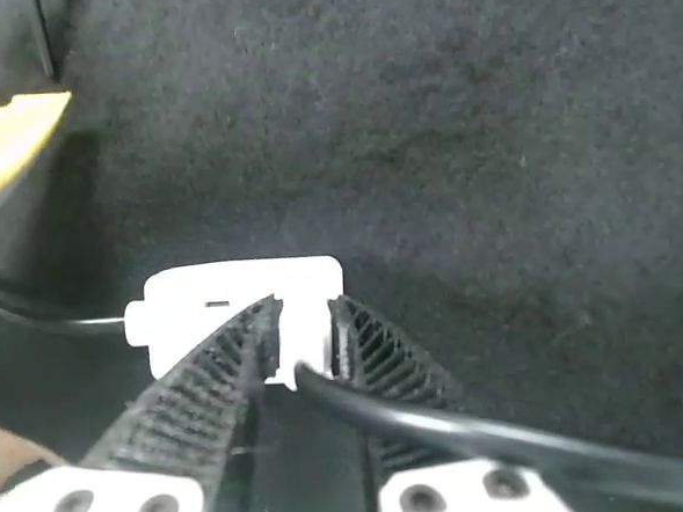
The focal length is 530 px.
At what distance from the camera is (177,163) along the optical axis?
0.465ft

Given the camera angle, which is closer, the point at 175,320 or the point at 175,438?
the point at 175,438

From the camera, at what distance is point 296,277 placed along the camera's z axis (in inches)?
5.27

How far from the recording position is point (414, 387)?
0.10m

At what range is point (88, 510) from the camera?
0.07 metres

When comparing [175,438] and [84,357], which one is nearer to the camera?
[175,438]

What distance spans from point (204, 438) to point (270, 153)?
0.08 m

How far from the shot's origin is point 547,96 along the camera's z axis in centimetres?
12.6

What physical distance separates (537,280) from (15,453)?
6.20 inches

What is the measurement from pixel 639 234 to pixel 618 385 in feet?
0.12

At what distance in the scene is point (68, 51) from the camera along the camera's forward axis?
0.466ft

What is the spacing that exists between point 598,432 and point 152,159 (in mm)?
137

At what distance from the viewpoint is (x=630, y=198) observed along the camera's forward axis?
12.7 centimetres

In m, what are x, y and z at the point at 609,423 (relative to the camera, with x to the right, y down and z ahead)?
(0.067, 0.042, 0.135)

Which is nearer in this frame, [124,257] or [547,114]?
[547,114]

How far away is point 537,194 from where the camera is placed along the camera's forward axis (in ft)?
0.42

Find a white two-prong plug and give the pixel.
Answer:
(241, 304)

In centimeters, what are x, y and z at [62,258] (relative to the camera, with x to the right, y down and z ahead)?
(-8.0, 0.1, 15.0)
